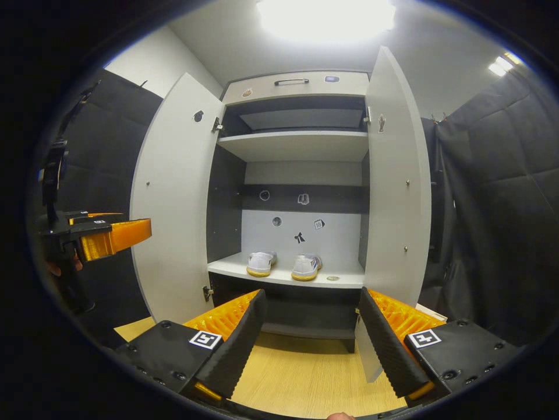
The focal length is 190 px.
[request] Where along the depth axis is the surface at (288,181), counting from the camera in millimeters? Leave out the unit.
[reply] 739
[request] the camera and the shoes at (304,267) less than 700 mm apart? Reply YES or NO.
[reply] YES.
[request] Guess how far the surface at (345,291) is from the lens. (Unit: millimeters) Leave out the unit.
[reply] 642
[request] Is the surface at (361,242) nearer to the camera than the surface at (304,87), or the other way round?
[reply] surface at (304,87)
[request] How much is the distance from the shoes at (304,267) to the surface at (356,162) in millimeters? Leave out the unit.
[reply] 507
